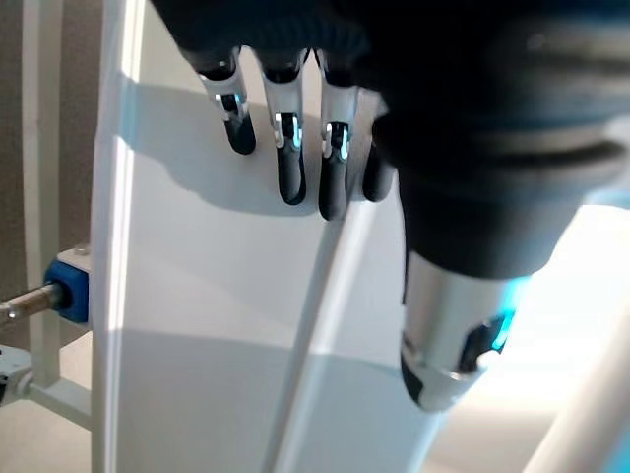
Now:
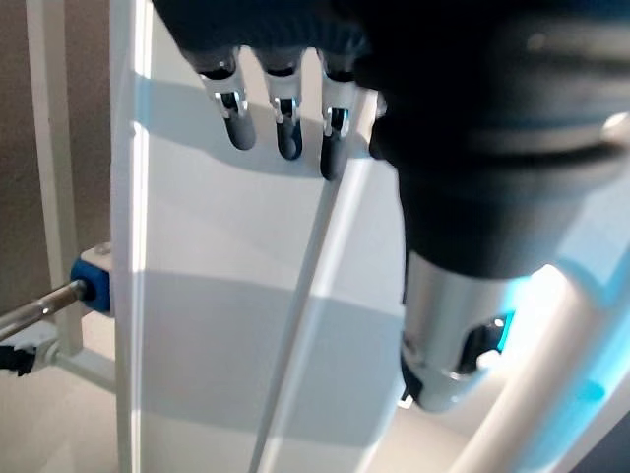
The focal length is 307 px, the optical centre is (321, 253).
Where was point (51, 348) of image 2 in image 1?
[24, 378]
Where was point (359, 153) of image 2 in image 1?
hidden
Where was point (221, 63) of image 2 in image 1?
on the gripper
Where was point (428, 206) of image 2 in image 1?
on the gripper
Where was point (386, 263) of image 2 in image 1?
hidden
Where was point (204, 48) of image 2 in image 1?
on the gripper
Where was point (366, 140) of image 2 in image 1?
hidden
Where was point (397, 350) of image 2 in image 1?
hidden
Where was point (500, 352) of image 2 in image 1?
on the gripper
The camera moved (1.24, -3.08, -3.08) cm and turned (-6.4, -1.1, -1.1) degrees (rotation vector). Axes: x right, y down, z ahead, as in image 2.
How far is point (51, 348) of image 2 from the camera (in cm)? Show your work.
Match in image 1: (24, 378)
Lens distortion: small
Corrected for the turn = (24, 378) rotated by (6.4, 1.1, 1.1) degrees = (44, 333)
Disparity in y = 333 - 348 = -15 px
Pixels from centre = 333 - 253 = 80 px
Depth = (focal length × move down - pixels from centre × move ahead) / disparity = (307 × (-3.08) - 80 × (-3.08)) / (-15) = (-945.56 - (-246.4)) / (-15) = -699.16 / (-15) = 46.6 cm
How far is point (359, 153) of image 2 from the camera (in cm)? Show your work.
Match in image 1: hidden, so can't triangulate
Estimated depth ≈ 14.6 cm
